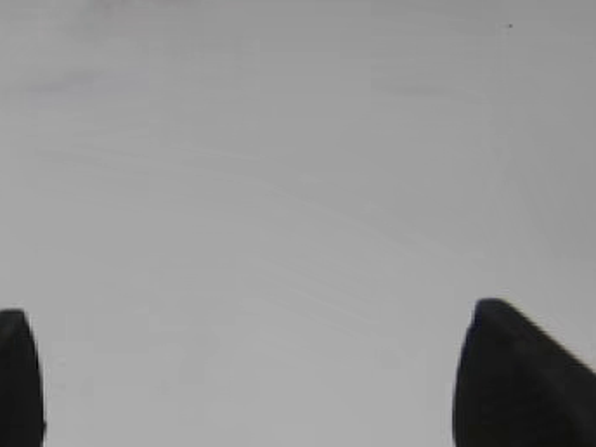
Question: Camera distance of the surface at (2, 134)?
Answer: 16.0 in

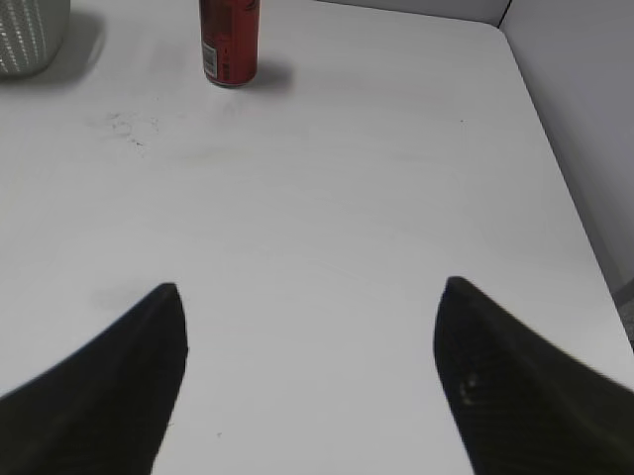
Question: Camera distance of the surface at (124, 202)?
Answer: 15.5 in

